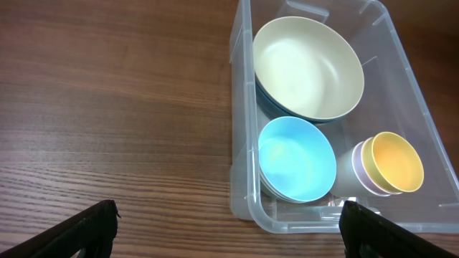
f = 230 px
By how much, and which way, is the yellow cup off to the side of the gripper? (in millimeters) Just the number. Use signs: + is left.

-212

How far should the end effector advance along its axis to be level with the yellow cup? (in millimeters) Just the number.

179

